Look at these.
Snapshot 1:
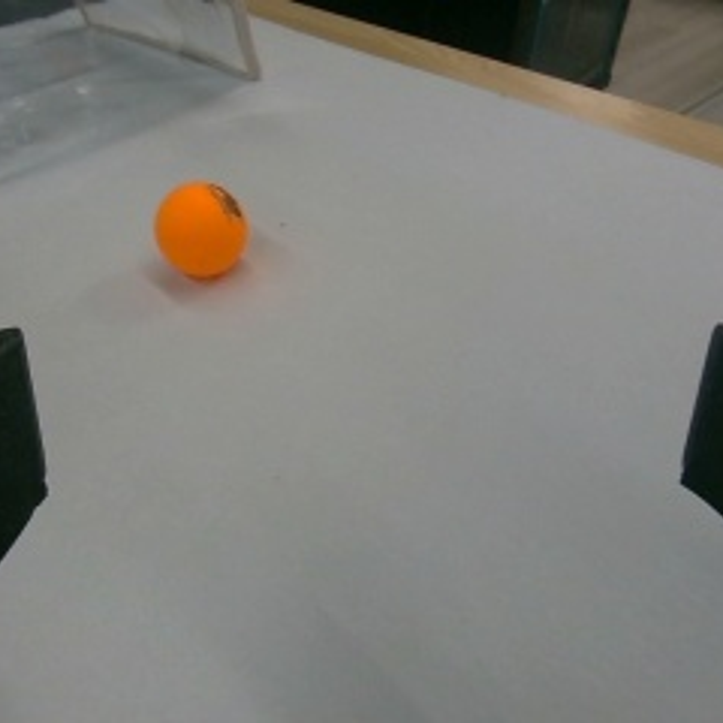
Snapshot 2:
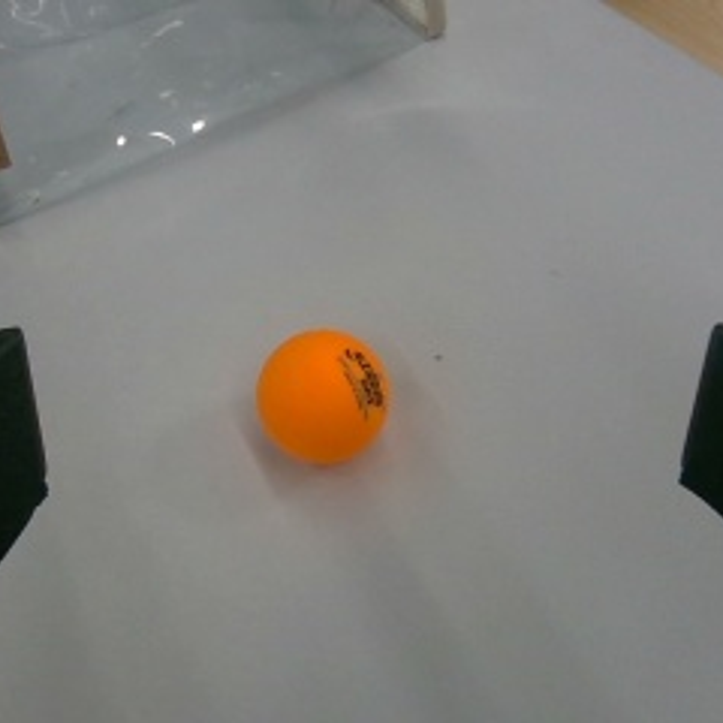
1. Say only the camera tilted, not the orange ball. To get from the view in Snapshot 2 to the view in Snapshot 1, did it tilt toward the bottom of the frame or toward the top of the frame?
toward the bottom of the frame
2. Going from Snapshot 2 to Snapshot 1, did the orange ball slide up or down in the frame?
up
